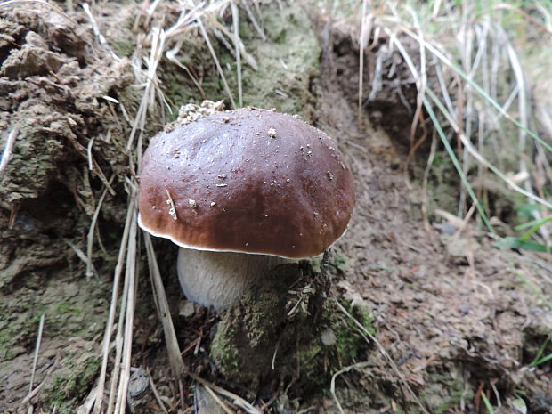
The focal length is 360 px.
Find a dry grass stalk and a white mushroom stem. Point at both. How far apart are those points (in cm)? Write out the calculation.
Dry grass stalk: pixel (163, 310), depth ≈ 17.8 cm
White mushroom stem: pixel (221, 275), depth ≈ 17.5 cm
Difference in the image plane ≈ 3.4 cm
Depth difference = 17.8 − 17.5 = 0.3 cm
Straight-line distance = √(difference in the image plane² + depth difference²) = √(3.4² + 0.3²) = 3.4 cm
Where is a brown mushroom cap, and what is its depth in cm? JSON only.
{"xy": [246, 185], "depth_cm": 14.1}
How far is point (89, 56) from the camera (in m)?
0.19
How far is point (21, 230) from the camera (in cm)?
16.8
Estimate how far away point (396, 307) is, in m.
0.22
